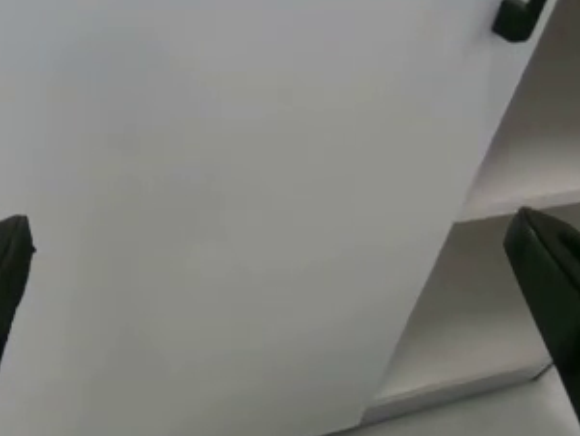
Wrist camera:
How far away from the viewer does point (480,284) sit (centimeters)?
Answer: Maybe 87.4 centimeters.
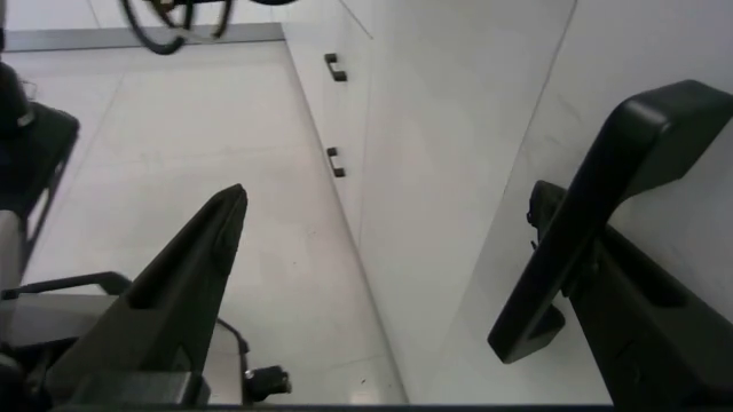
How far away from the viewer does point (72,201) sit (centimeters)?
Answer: Maybe 101.5 centimeters.
